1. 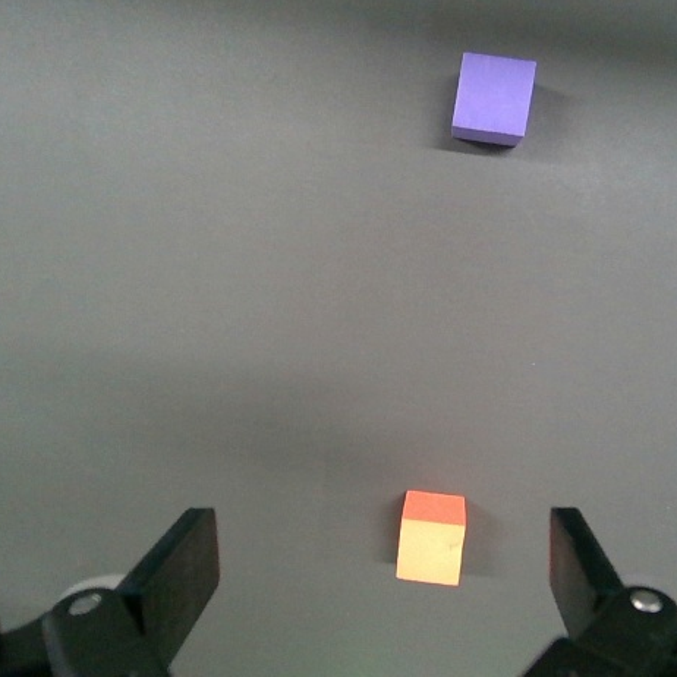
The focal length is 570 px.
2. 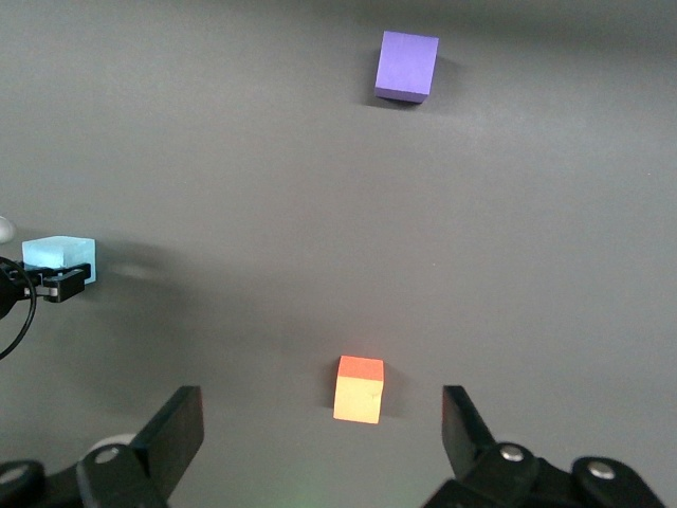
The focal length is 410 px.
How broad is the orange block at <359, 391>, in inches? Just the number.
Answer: 2.4
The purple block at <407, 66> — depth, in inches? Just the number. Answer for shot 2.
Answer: 18.0
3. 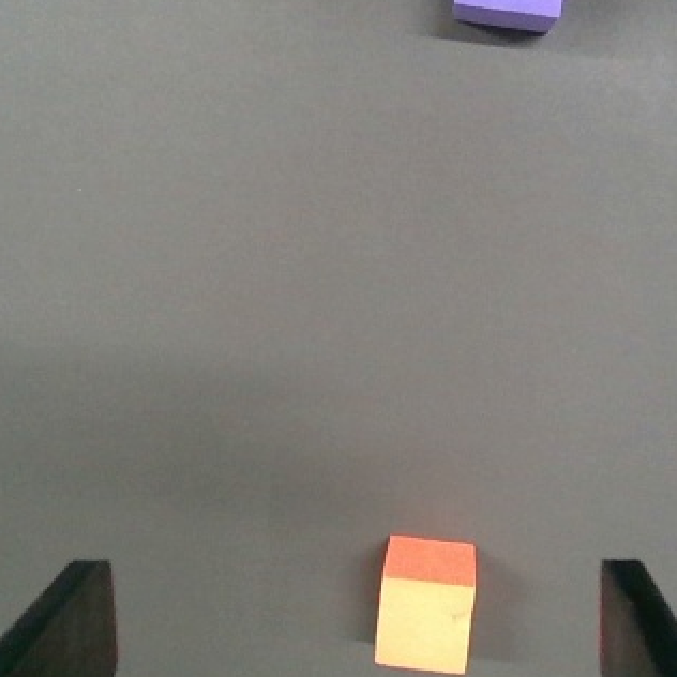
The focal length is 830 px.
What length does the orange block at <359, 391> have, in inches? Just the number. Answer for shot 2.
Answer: 3.3
